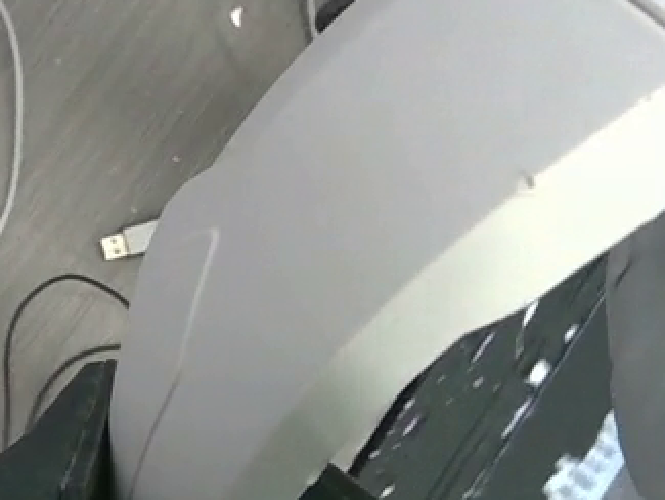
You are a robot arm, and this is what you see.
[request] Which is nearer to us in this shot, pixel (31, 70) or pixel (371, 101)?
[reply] Pixel (371, 101)
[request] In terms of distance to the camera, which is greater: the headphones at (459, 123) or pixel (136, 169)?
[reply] Pixel (136, 169)
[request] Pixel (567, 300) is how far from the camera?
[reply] 526 mm
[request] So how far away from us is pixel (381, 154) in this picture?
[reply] 79 mm
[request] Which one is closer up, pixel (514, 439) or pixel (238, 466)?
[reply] Pixel (238, 466)
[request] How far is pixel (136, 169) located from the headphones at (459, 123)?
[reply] 394 mm
